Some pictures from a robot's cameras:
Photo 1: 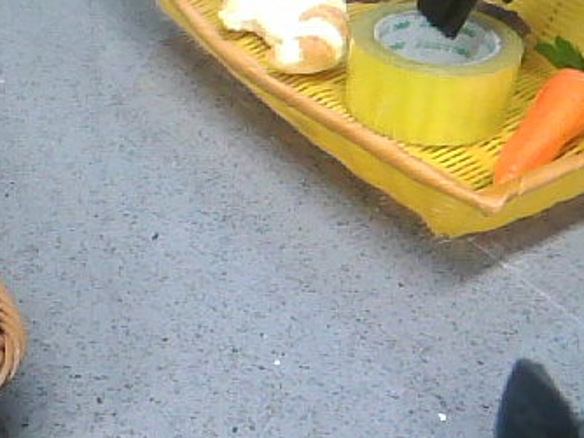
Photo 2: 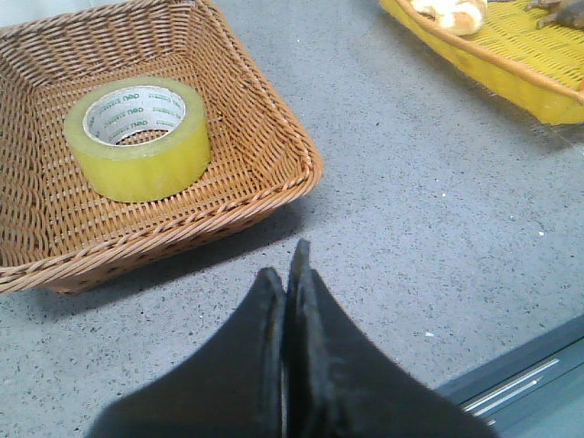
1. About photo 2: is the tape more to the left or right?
left
